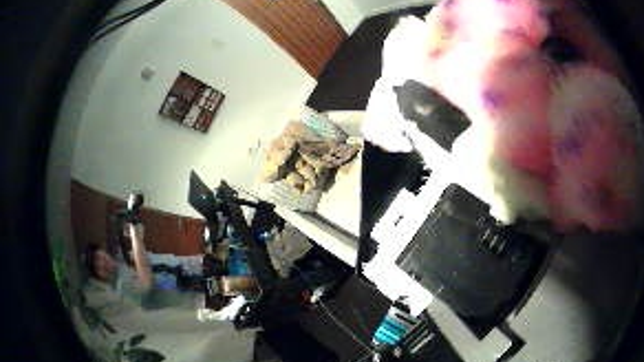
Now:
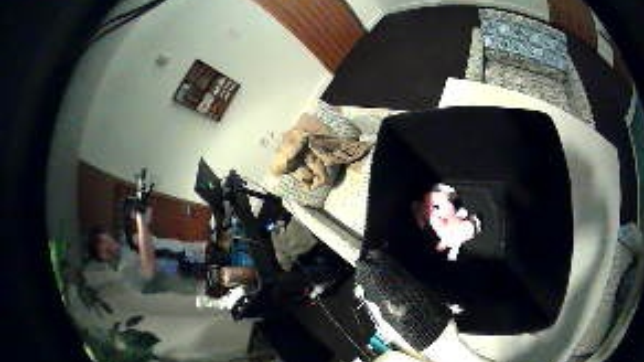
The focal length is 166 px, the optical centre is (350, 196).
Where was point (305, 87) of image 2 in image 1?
[289, 94]
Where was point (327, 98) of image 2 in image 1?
[312, 103]
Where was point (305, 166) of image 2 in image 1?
[296, 172]
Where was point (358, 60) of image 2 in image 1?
[340, 65]
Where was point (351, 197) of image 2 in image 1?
[344, 199]
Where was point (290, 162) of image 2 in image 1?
[280, 168]
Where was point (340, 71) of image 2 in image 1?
[323, 77]
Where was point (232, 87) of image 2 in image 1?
[218, 98]
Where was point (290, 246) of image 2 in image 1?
[286, 252]
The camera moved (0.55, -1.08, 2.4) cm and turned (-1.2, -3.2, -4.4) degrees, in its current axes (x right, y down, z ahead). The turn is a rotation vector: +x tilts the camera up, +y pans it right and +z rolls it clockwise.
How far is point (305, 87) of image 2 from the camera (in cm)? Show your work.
In image 1: (289, 94)
Lens distortion: too large to triangulate
Depth: about 216.6 cm
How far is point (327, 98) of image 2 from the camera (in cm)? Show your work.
In image 1: (312, 103)
Lens distortion: too large to triangulate
Depth: about 223.0 cm
